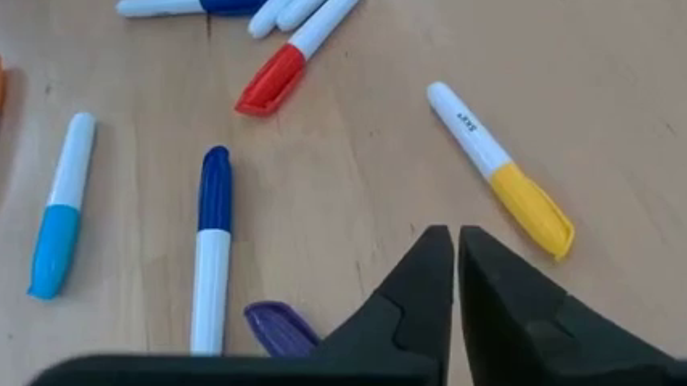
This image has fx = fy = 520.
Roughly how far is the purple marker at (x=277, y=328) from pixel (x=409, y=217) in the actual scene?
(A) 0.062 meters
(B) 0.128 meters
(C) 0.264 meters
(A) 0.062 meters
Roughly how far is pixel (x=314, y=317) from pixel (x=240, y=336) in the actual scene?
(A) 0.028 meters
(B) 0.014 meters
(A) 0.028 meters
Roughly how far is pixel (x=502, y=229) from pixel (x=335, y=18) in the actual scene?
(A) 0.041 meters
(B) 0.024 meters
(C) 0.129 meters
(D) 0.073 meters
(C) 0.129 meters
